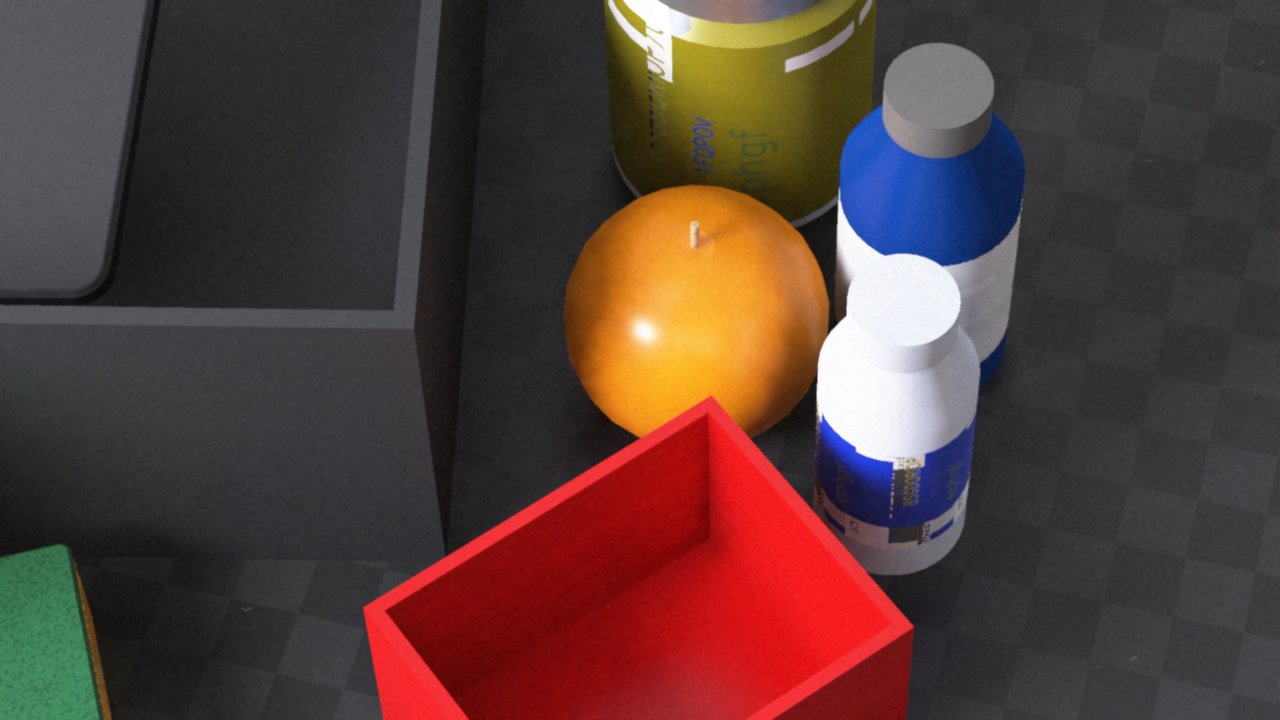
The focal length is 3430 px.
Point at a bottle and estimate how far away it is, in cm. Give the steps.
Pixel: (936, 188)
Edge pixels: (839, 201), (1019, 222)
Size in pixels = √((1019 − 839)² + (222 − 201)²) = 181 px
Physical size ≈ 5.1 cm
Distance = focal length × physical size ÷ size in pixels = 3430 × 5.1 ÷ 181 = 96.6 cm
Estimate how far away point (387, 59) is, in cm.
109.7
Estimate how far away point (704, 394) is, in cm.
96.7
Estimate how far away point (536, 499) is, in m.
1.007
